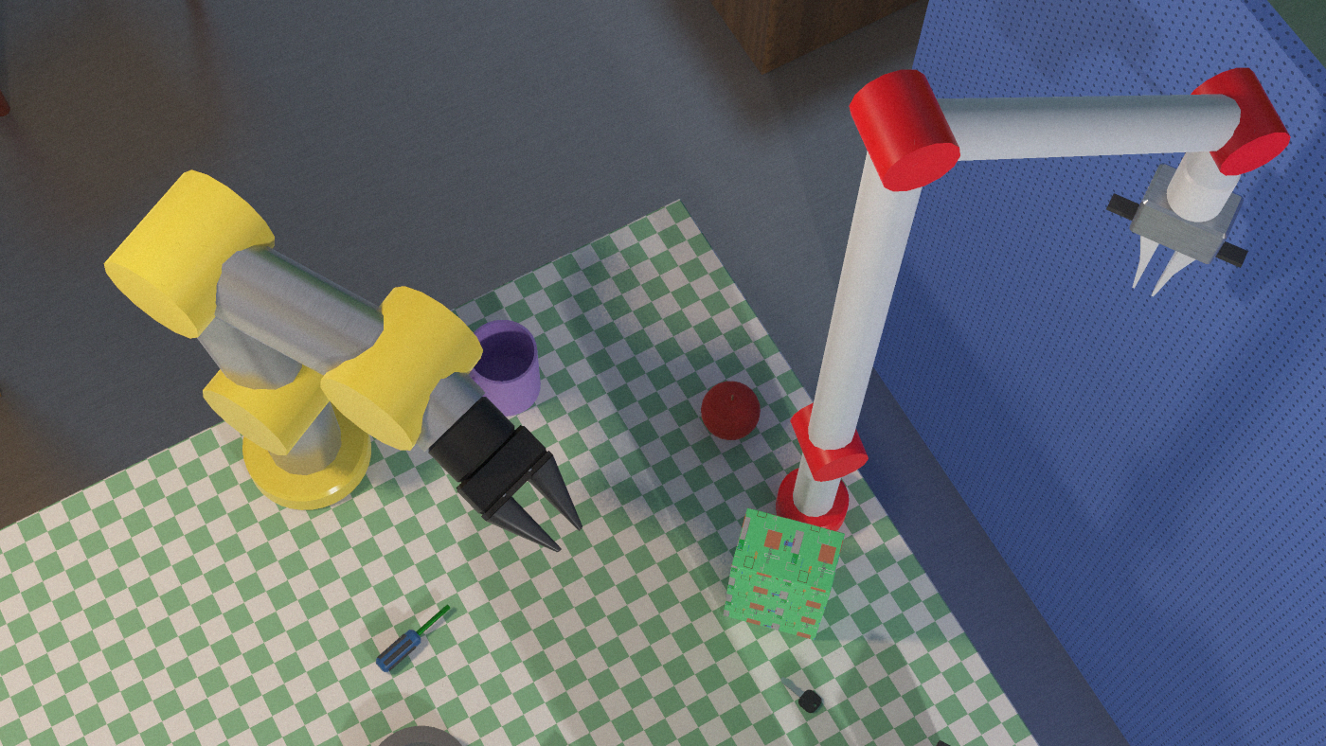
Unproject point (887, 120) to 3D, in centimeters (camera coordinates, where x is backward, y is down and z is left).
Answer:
(-125.9, -17.6, -15.7)

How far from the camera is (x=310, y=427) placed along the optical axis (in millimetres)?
1859

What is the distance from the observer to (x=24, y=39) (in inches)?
120.26

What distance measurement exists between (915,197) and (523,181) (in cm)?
168.2

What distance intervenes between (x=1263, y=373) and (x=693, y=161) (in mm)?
1347

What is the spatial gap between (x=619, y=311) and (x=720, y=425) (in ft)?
0.661

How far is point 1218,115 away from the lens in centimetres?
140.8

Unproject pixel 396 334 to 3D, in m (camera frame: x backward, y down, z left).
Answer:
(-1.636, -0.035, 0.241)

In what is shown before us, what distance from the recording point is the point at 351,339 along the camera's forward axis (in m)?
1.631

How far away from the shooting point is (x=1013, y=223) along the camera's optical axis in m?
2.151

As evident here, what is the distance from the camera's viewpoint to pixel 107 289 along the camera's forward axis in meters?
2.860

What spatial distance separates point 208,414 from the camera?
277.4 centimetres

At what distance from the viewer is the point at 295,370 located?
69.96 inches

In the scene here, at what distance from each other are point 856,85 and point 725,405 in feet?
4.013

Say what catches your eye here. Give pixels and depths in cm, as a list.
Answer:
- mug (508, 366): 204.7 cm
- box (782, 573): 178.1 cm

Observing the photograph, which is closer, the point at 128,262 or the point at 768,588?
the point at 128,262

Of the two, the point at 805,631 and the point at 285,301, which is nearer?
the point at 285,301
